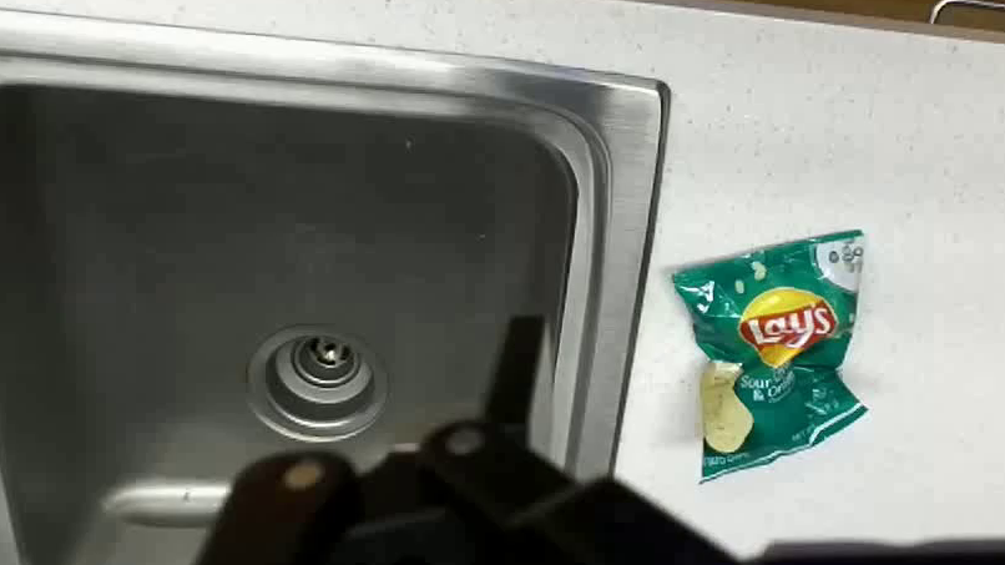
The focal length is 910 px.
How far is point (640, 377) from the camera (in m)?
0.63
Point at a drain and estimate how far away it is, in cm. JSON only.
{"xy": [318, 382], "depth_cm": 78.4}
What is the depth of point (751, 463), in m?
0.62
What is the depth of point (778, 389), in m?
0.59
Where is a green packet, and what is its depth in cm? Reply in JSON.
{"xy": [772, 298], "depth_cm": 57.0}
